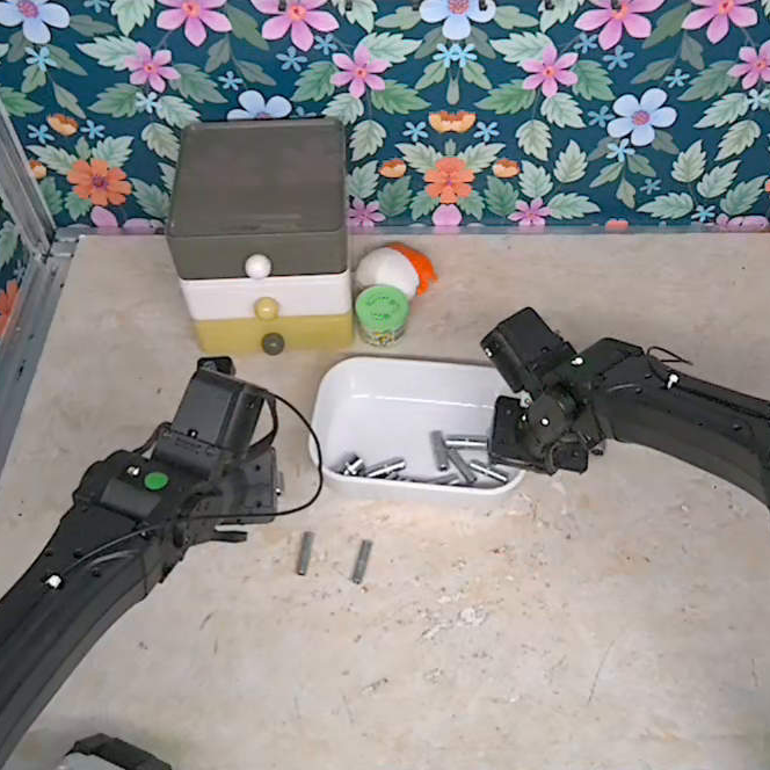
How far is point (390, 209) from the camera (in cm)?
123.7
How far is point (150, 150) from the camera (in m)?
1.156
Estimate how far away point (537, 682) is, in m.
0.842
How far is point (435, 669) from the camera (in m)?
0.850
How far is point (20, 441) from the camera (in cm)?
100.9
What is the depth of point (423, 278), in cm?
113.2
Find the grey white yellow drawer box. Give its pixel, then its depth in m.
(259, 229), 0.942 m
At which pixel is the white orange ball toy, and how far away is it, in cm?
(398, 266), 112.1 cm
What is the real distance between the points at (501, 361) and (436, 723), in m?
0.356
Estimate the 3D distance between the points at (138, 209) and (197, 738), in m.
0.715
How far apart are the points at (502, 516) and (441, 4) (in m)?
0.595
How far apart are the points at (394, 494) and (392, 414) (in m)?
0.110
